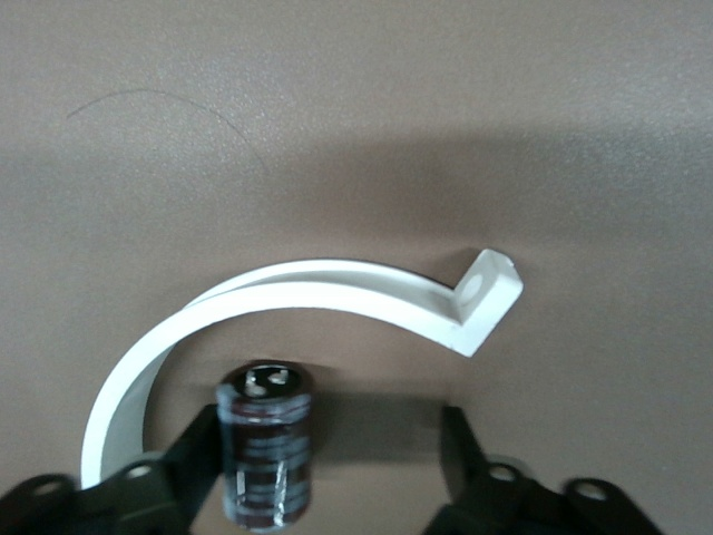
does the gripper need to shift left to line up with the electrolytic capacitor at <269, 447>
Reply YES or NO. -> YES.
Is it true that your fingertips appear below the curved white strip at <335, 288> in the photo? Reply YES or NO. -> YES.
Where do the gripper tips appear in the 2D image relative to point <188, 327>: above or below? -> Below.
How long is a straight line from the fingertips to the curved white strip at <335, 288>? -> About 2.9 in.
